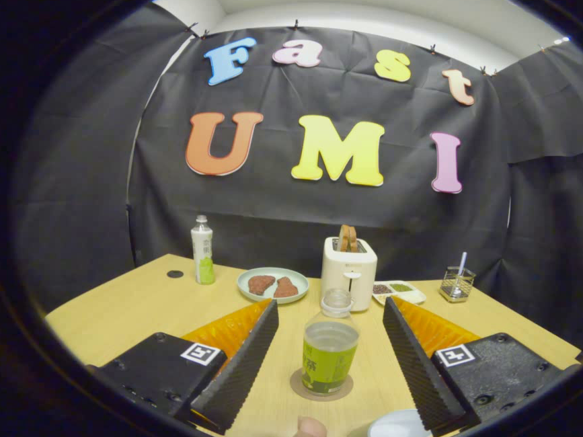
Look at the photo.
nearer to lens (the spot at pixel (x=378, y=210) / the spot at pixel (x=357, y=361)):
spot at pixel (x=357, y=361)
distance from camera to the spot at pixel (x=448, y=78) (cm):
64.8
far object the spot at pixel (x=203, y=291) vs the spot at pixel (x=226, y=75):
spot at pixel (x=226, y=75)
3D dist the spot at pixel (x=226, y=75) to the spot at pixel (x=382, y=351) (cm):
120.3
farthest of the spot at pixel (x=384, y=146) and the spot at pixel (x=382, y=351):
spot at pixel (x=384, y=146)
